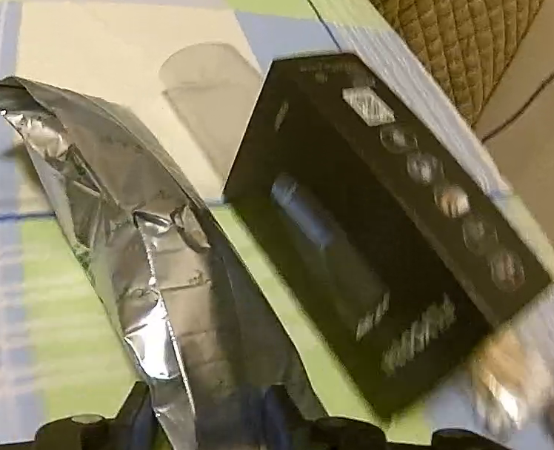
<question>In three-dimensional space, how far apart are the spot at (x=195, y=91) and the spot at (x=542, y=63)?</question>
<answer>73.5 cm</answer>
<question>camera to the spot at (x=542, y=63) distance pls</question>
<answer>81.3 cm</answer>
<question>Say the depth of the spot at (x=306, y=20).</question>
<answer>40.1 cm</answer>
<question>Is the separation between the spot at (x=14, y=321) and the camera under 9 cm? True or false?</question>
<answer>False</answer>
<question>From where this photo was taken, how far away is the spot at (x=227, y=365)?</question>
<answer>13.8 cm</answer>
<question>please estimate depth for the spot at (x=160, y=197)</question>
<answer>16.2 cm</answer>
